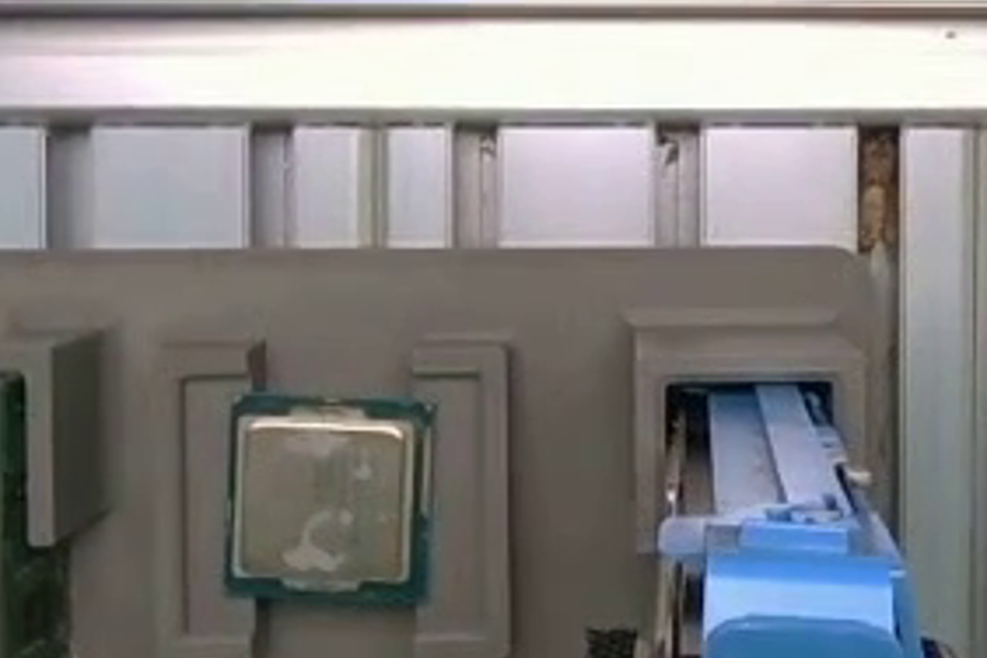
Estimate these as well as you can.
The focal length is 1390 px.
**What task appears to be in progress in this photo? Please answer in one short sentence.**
Computer components appear to be being handled or sorted in a grey holder.

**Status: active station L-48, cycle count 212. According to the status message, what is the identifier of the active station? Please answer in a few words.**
L-48

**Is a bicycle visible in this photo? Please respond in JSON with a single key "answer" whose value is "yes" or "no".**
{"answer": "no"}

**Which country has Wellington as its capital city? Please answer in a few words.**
New Zealand

**Give your best guess for how wide the CPU located at (x=327, y=498) is.**
About 0.04 meters

**The grey tray located at (x=278, y=295) from the CPU located at (x=327, y=498), distance?**
About 0.04 meters

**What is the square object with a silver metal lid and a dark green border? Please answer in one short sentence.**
It is a computer processor.

